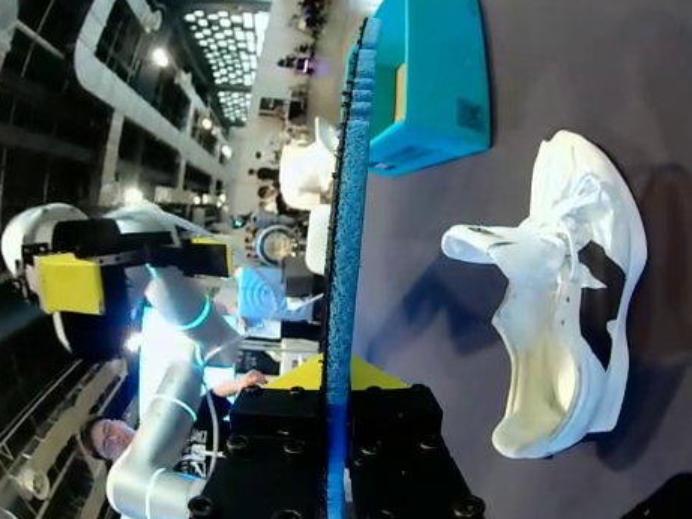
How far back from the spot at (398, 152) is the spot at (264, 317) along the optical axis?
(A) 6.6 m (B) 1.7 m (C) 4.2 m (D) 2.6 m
(D) 2.6 m
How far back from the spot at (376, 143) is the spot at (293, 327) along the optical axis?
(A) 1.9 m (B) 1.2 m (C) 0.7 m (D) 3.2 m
(D) 3.2 m
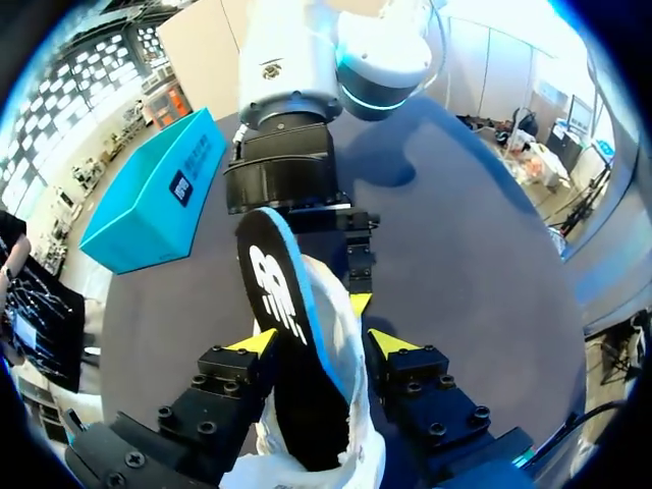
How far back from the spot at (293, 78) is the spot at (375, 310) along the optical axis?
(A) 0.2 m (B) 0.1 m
(B) 0.1 m
